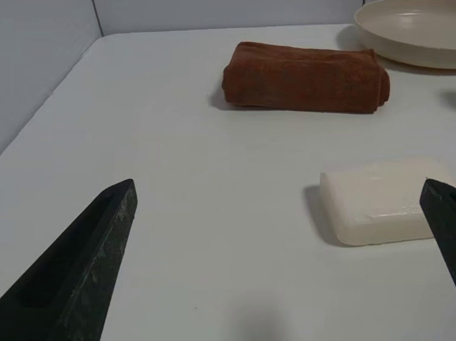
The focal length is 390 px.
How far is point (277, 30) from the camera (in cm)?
57.1
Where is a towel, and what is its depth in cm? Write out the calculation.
Location: (305, 78)
Endpoints: (223, 72), (390, 84)
Size in the image = √((390 - 223)² + (84 - 72)²) = 167 px
Physical size ≈ 16.1 cm
Depth = focal length · physical size / size in the image = 390 · 16.1 / 167 = 37.6 cm
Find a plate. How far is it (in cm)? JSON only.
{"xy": [437, 30], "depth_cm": 52.5}
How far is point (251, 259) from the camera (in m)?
0.254
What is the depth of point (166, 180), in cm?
32.1
